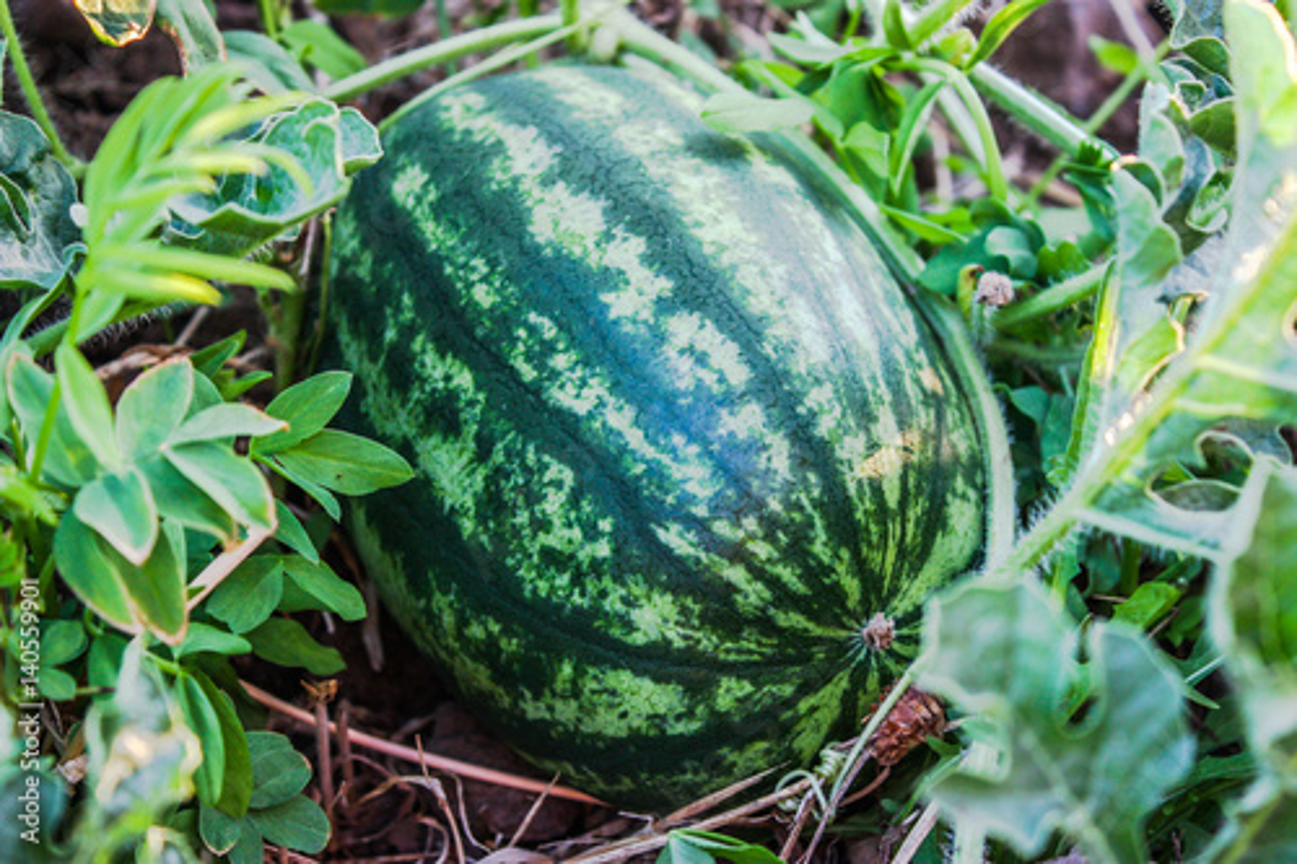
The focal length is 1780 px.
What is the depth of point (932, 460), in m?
0.636
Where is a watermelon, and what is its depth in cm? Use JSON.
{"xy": [644, 429], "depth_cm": 60.9}
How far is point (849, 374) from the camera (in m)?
0.623
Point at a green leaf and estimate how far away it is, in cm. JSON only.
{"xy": [281, 185], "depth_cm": 59.3}
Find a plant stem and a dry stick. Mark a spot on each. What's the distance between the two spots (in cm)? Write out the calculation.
Plant stem: pixel (800, 144), depth ≈ 70.1 cm
Dry stick: pixel (426, 756), depth ≈ 68.7 cm
Offset across the image ≈ 27.9 cm
Depth offset = 70.1 − 68.7 = 1.4 cm
Total distance = √(offset across the image² + depth offset²) = √(27.9² + 1.4²) = 27.9 cm
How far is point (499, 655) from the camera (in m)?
0.634
